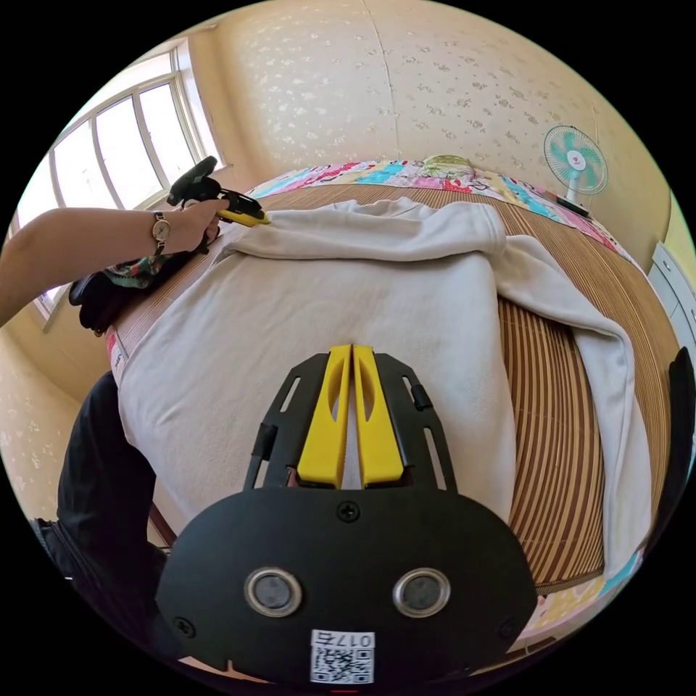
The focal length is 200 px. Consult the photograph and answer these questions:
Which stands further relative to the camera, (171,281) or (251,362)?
(171,281)

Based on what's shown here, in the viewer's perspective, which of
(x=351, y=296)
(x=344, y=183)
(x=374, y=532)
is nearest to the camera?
(x=374, y=532)

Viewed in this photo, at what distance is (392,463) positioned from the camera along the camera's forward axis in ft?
0.204

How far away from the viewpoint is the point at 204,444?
0.163 m

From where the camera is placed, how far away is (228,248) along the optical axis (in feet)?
1.164

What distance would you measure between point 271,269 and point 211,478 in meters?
0.319

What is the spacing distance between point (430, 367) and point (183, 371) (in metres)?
0.301

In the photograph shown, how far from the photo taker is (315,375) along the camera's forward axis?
0.098 m

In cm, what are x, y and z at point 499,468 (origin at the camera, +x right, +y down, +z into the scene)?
(11.2, 8.3, 11.1)

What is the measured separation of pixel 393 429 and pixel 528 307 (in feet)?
0.897

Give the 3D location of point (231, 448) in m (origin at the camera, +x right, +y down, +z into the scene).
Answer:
(-0.107, 0.085, 0.158)

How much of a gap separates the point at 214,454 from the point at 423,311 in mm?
259

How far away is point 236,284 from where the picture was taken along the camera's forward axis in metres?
0.318

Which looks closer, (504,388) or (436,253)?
(504,388)

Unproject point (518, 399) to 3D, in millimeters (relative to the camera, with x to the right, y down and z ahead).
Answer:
(168, 43, 156)

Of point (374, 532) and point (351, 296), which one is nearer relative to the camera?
point (374, 532)

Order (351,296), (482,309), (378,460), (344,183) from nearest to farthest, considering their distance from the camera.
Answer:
1. (378,460)
2. (482,309)
3. (351,296)
4. (344,183)

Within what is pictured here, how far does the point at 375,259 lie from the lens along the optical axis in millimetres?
280

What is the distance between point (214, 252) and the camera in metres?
0.493

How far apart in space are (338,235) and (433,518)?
0.367 m

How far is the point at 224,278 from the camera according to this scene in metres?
0.335

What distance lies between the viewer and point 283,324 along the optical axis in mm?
241

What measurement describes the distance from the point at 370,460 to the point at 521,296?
289 mm
